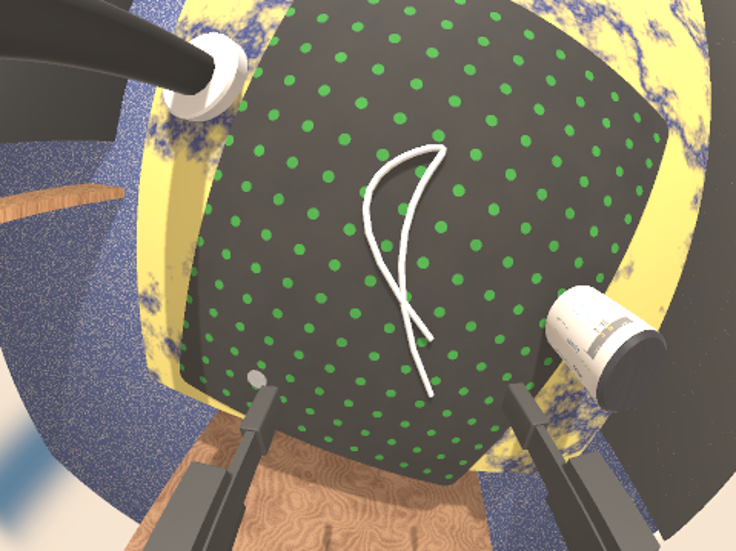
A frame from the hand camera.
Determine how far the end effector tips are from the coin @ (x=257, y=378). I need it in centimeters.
23.3 cm

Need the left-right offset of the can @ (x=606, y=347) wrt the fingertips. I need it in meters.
Right 0.156 m

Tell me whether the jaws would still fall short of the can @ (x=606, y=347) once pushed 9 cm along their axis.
Nope

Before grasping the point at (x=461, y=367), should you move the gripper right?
Yep

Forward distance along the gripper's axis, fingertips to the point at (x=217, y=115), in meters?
0.156 m

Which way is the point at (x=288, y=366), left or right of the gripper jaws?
Left

